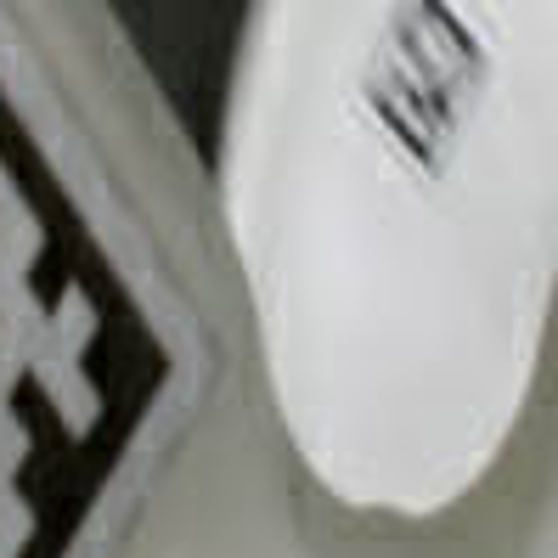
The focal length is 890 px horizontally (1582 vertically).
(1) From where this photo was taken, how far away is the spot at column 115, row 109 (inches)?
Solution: Approximately 2.5 inches.
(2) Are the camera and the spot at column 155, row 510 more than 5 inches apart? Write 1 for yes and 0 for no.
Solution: 0
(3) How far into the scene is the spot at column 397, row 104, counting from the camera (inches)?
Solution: About 7.9 inches from the camera.
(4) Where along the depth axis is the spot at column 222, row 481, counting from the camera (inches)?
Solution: It's roughly 2.7 inches from the lens.
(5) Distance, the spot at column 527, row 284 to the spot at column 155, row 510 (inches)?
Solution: Somewhere around 6.2 inches.
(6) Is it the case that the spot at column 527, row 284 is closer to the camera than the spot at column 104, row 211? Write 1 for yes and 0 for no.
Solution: 0
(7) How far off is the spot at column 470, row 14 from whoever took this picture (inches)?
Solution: 7.8 inches from the camera.
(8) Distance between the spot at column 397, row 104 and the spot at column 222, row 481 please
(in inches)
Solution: 5.5 inches or so.
